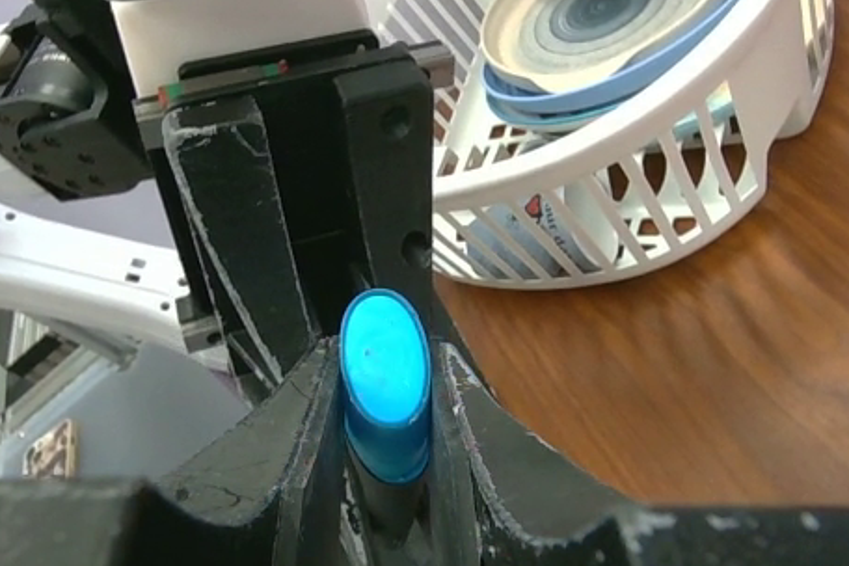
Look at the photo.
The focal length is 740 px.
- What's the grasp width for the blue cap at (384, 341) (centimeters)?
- 1.4 centimeters
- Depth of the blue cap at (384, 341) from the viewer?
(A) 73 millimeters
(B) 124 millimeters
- (B) 124 millimeters
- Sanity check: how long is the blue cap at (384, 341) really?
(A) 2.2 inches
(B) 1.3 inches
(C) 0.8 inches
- (B) 1.3 inches
